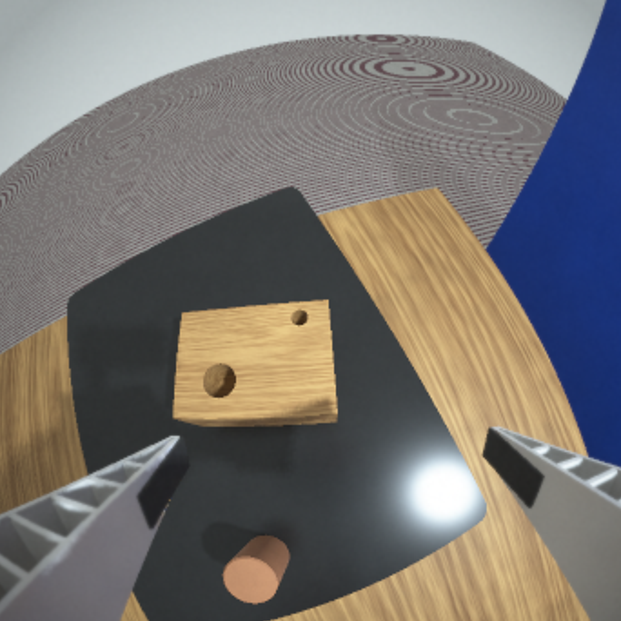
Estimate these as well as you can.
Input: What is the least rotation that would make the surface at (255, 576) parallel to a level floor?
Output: Approx. 0°
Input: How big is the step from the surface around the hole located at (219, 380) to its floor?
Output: Approx. 3 centimeters
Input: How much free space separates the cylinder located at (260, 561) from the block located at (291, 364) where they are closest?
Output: Approx. 10 centimeters
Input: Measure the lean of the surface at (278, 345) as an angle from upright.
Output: Approx. 90°
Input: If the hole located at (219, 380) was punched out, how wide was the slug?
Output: Approx. 3 centimeters
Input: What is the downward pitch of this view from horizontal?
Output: Approx. 63°
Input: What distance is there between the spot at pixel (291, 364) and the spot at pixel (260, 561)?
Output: Approx. 14 centimeters
